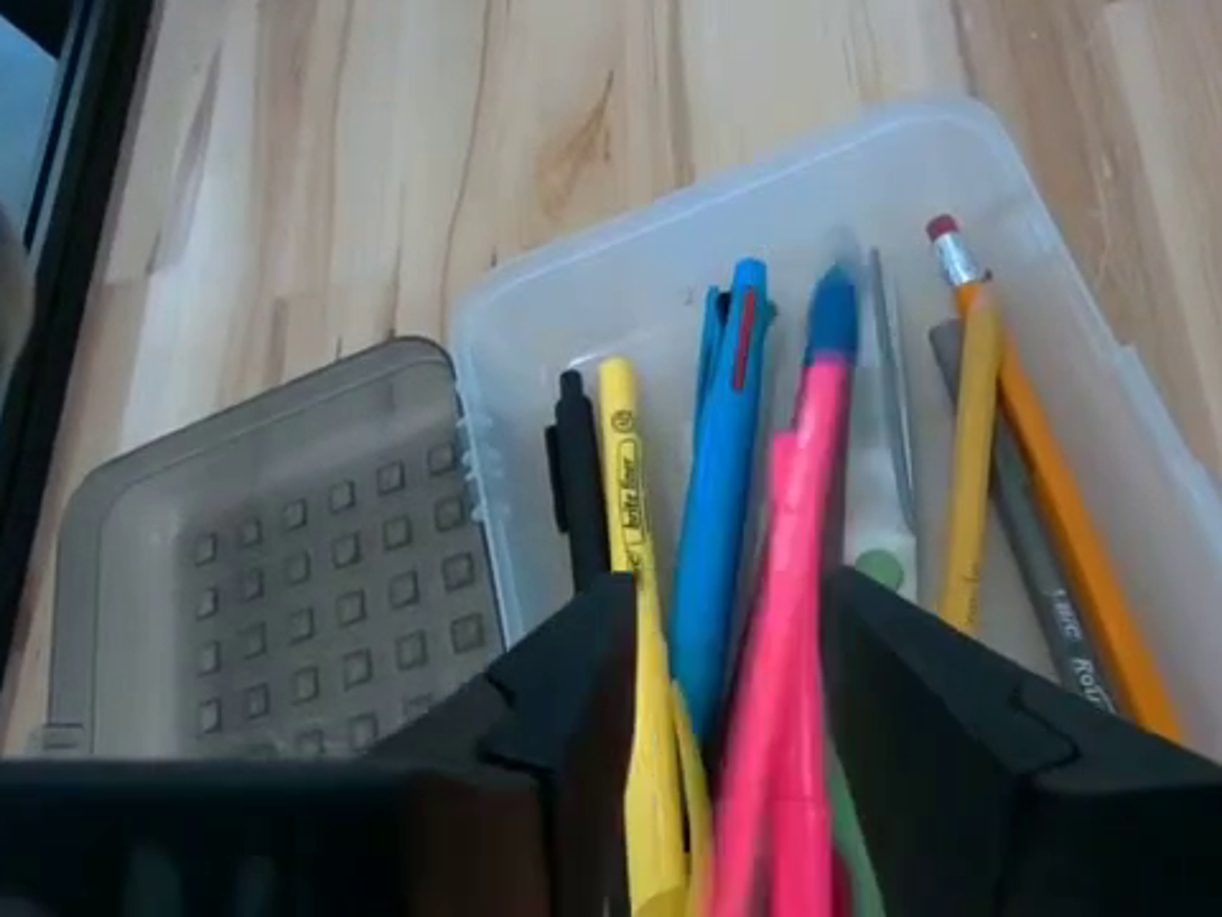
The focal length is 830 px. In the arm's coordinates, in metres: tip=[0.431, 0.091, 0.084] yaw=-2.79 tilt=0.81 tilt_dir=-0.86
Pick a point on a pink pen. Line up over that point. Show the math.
Pink pen: pixel (785, 640)
Where the gripper would land: (835, 689)
Error right in the image ~ -0.006 m
Error up in the image ~ 0.007 m
Image right, in the arm's axes = (cos(yaw), sin(yaw)) = (cos(-2.79), sin(-2.79)) = (-0.939, -0.344)
Image up, in the arm's axes = (-sin(yaw), cos(yaw)) = (0.344, -0.939)
Move = error right * image right + error up * image up = -0.006 * (-0.939, -0.344) + 0.007 * (0.344, -0.939) = (0.008, -0.005) m
Target = tip + move = (0.431, 0.091) + (0.008, -0.005) = (0.439, 0.086) m
Distance to move = sqrt(0.008**2 + (-0.005)**2) = 0.009 m
Lined up already (within 0.02 m)? 0.009 < 0.02, so yes
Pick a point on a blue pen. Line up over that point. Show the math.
Blue pen: pixel (721, 485)
Where the gripper would land: (835, 689)
Error right in the image ~ -0.019 m
Error up in the image ~ 0.042 m
Image right, in the arm's axes = (cos(yaw), sin(yaw)) = (cos(-2.79), sin(-2.79)) = (-0.939, -0.344)
Image up, in the arm's axes = (-sin(yaw), cos(yaw)) = (0.344, -0.939)
Move = error right * image right + error up * image up = -0.019 * (-0.939, -0.344) + 0.042 * (0.344, -0.939) = (0.032, -0.033) m
Target = tip + move = (0.431, 0.091) + (0.032, -0.033) = (0.463, 0.058) m
Distance to move = sqrt(0.032**2 + (-0.033)**2) = 0.046 m
Lined up already (within 0.02 m)? 0.046 >= 0.02, so no
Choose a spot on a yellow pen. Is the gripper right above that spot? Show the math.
Yellow pen: pixel (630, 546)
Where the gripper would land: (835, 689)
Error right in the image ~ -0.039 m
Error up in the image ~ 0.030 m
Image right, in the arm's axes = (cos(yaw), sin(yaw)) = (cos(-2.79), sin(-2.79)) = (-0.939, -0.344)
Image up, in the arm's axes = (-sin(yaw), cos(yaw)) = (0.344, -0.939)
Move = error right * image right + error up * image up = -0.039 * (-0.939, -0.344) + 0.030 * (0.344, -0.939) = (0.047, -0.015) m
Target = tip + move = (0.431, 0.091) + (0.047, -0.015) = (0.478, 0.076) m
Distance to move = sqrt(0.047**2 + (-0.015)**2) = 0.049 m
Lined up (within 0.02 m)? 0.049 >= 0.02, so no
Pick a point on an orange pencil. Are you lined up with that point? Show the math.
Orange pencil: pixel (1067, 505)
Where the gripper would land: (835, 689)
Error right in the image ~ 0.051 m
Error up in the image ~ 0.030 m
Image right, in the arm's axes = (cos(yaw), sin(yaw)) = (cos(-2.79), sin(-2.79)) = (-0.939, -0.344)
Image up, in the arm's axes = (-sin(yaw), cos(yaw)) = (0.344, -0.939)
Move = error right * image right + error up * image up = 0.051 * (-0.939, -0.344) + 0.030 * (0.344, -0.939) = (-0.038, -0.046) m
Target = tip + move = (0.431, 0.091) + (-0.038, -0.046) = (0.393, 0.045) m
Distance to move = sqrt((-0.038)**2 + (-0.046)**2) = 0.060 m
Lined up (within 0.02 m)? 0.060 >= 0.02, so no
